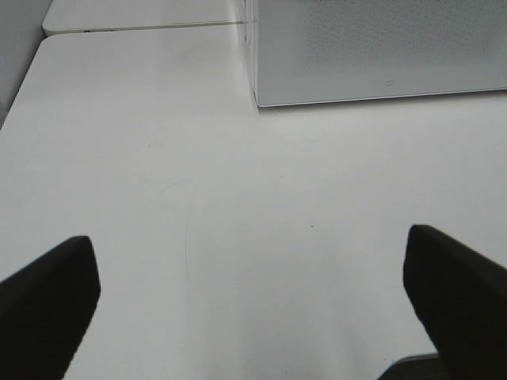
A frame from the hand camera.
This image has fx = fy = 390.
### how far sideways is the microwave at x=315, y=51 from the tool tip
0.079 m to the right

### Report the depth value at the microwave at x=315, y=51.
roughly 0.454 m

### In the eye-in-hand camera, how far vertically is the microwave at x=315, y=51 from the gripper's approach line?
0.043 m up

